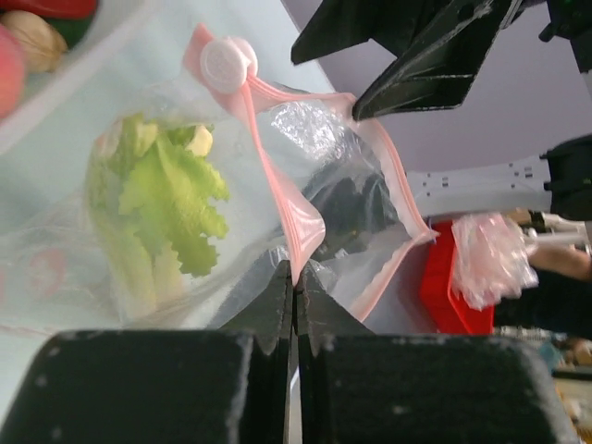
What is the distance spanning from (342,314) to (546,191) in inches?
18.32

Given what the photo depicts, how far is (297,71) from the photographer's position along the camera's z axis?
679 millimetres

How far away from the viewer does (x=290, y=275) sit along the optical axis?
124mm

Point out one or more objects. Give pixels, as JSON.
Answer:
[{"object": "zipper", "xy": [277, 190]}]

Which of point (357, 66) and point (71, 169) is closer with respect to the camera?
point (71, 169)

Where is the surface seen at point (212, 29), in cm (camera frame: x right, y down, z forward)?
(-13.2, -28.4, 53.8)

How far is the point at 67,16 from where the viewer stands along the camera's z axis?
0.313 metres

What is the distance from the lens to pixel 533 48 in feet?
2.094

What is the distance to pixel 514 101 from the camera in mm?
705

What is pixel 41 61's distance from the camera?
29.5 cm

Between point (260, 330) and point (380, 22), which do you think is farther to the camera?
point (380, 22)

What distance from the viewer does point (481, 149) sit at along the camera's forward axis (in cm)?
79.4

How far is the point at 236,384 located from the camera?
3.2 cm

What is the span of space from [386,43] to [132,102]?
30.2 centimetres

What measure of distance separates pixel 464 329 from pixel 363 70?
25.52 inches

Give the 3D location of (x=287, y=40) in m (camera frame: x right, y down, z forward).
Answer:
(-0.024, -0.335, 0.675)

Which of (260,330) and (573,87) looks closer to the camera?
(260,330)

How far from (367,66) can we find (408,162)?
0.826ft
